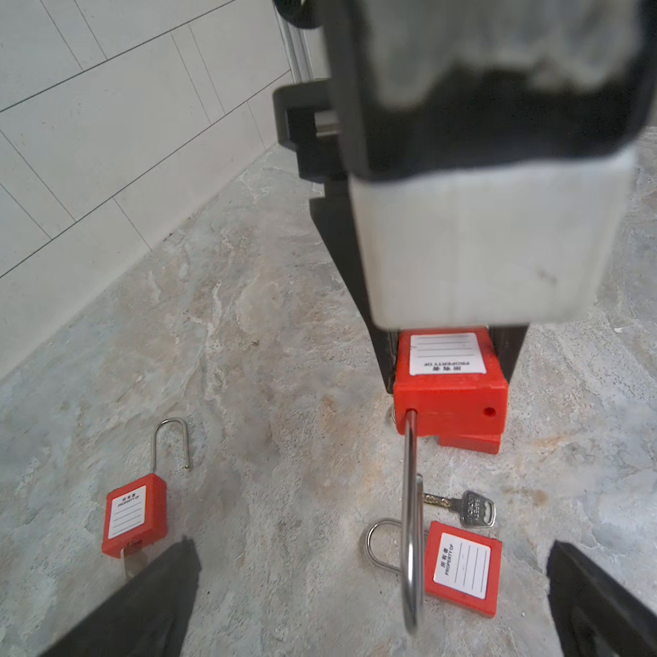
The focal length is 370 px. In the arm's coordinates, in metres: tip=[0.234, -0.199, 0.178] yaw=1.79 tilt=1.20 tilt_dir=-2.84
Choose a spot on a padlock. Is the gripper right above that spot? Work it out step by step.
Padlock: pixel (134, 509)
Going straight down, the gripper lands at: (422, 641)
Error right in the image ≈ -0.211 m
Error up in the image ≈ 0.080 m
Image right, in the arm's axes = (cos(yaw), sin(yaw)) = (cos(1.79), sin(1.79)) = (-0.217, 0.976)
Image up, in the arm's axes = (-sin(yaw), cos(yaw)) = (-0.976, -0.217)
Move = error right × image right + error up × image up = -0.211 × (-0.217, 0.976) + 0.080 × (-0.976, -0.217) = (-0.032, -0.223) m
Goal = tip + move = (0.234, -0.199) + (-0.032, -0.223) = (0.202, -0.422) m
Length of the move = √((-0.032)² + (-0.223)²) = 0.225 m
Lined up (within 0.02 m)? 0.225 ≥ 0.02, so no
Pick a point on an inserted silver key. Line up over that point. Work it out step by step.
Inserted silver key: pixel (474, 507)
Going straight down, the gripper lands at: (422, 641)
Error right in the image ≈ 0.044 m
Error up in the image ≈ 0.070 m
Image right, in the arm's axes = (cos(yaw), sin(yaw)) = (cos(1.79), sin(1.79)) = (-0.217, 0.976)
Image up, in the arm's axes = (-sin(yaw), cos(yaw)) = (-0.976, -0.217)
Move = error right × image right + error up × image up = 0.044 × (-0.217, 0.976) + 0.070 × (-0.976, -0.217) = (-0.078, 0.028) m
Goal = tip + move = (0.234, -0.199) + (-0.078, 0.028) = (0.156, -0.171) m
Length of the move = √((-0.078)² + 0.028²) = 0.083 m
Lined up before moving (within 0.02 m)? 0.083 ≥ 0.02, so no
